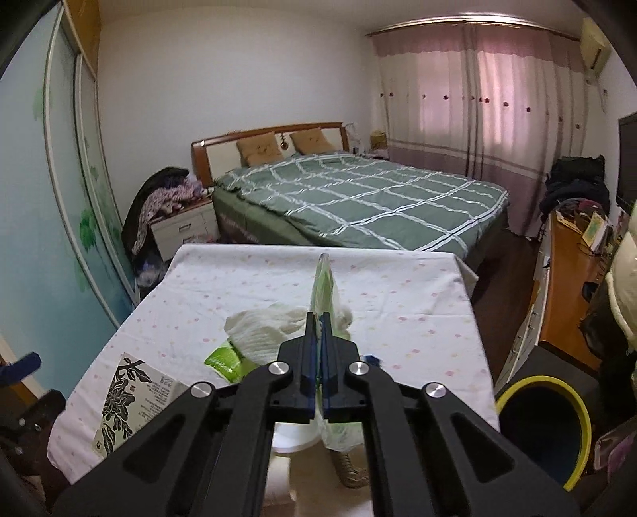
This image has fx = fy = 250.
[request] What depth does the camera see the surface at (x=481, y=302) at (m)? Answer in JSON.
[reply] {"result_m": 1.41}
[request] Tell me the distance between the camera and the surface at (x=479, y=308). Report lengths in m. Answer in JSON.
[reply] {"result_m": 1.36}
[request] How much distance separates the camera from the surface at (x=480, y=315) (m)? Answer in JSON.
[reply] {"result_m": 1.31}
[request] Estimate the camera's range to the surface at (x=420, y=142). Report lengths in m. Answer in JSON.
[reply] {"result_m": 2.74}
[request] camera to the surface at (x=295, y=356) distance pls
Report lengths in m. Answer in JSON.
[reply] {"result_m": 0.09}
